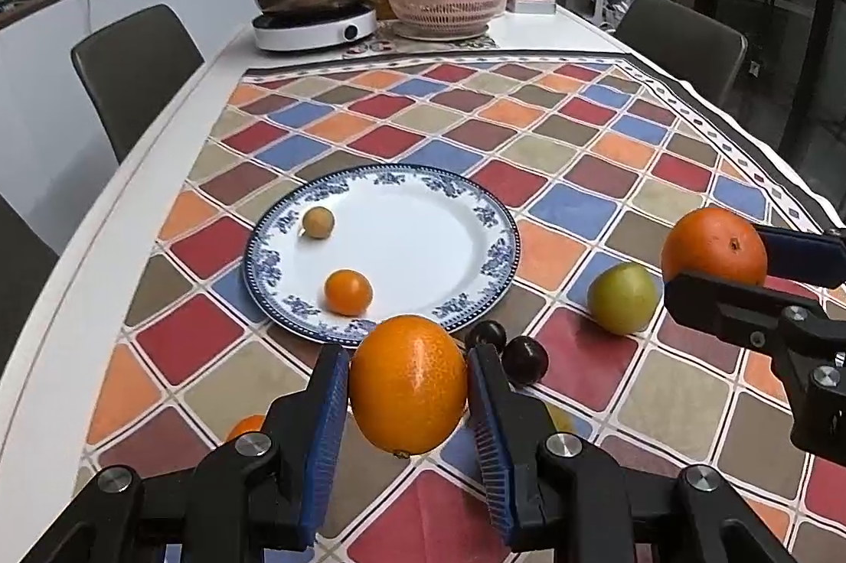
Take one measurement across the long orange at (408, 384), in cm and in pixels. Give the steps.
Physical size ≈ 3.8 cm
Opposite edges: (408, 314), (408, 457)
Apparent size = 457 - 314 = 143 px
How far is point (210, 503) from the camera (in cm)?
6.1
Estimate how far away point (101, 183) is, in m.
1.166
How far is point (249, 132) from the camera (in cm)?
57.5
